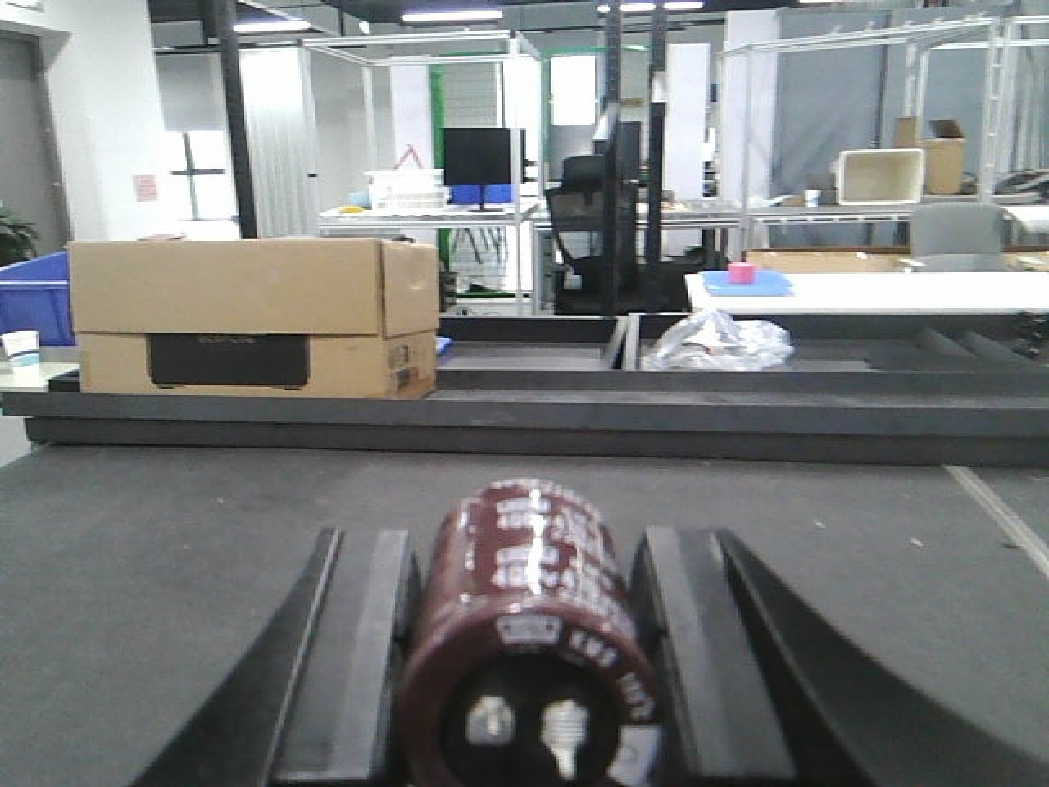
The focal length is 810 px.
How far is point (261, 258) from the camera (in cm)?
104.8
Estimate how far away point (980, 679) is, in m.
0.601
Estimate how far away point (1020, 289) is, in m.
1.912
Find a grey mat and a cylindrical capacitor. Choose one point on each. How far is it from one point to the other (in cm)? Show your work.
Grey mat: pixel (166, 543), depth ≈ 85.6 cm
Cylindrical capacitor: pixel (525, 641), depth ≈ 8.8 cm
Difference across the image ≈ 40.6 cm
Depth difference = 85.6 - 8.8 = 76.8 cm
Distance = √(difference across the image² + depth difference²) = √(40.6² + 76.8²) = 86.9 cm
